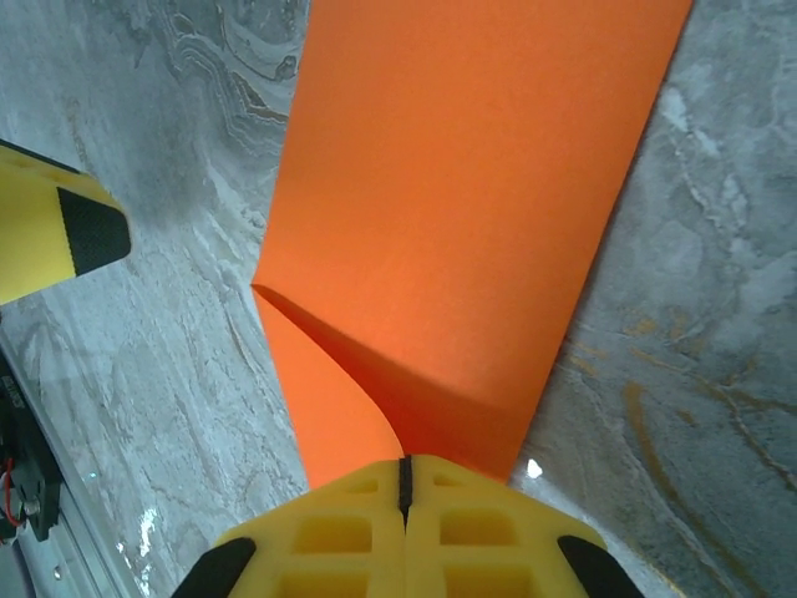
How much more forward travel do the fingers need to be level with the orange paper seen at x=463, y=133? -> 0.040 m.
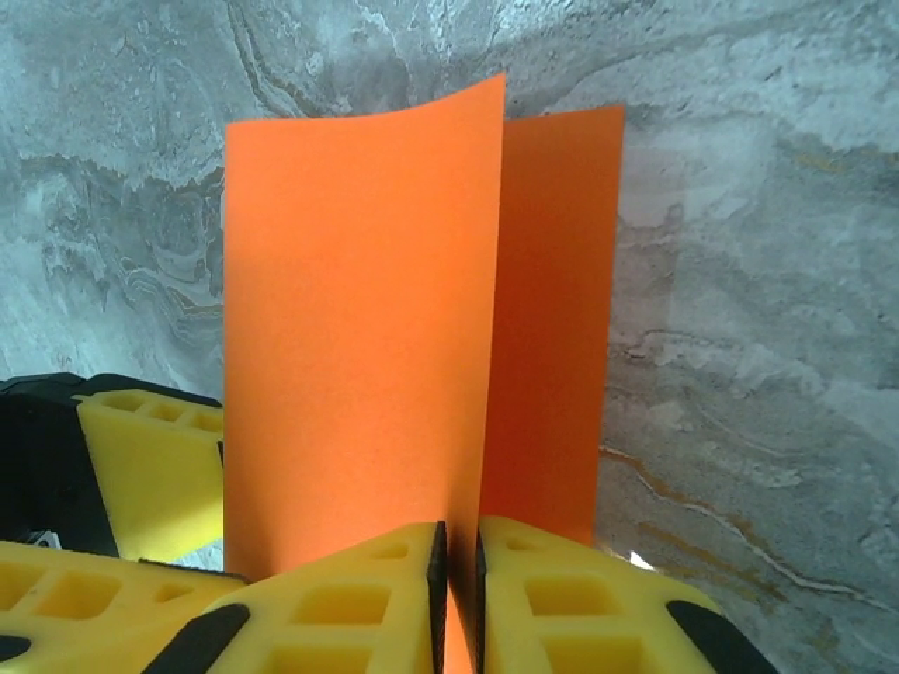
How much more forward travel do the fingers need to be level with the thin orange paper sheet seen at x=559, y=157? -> 0.030 m.
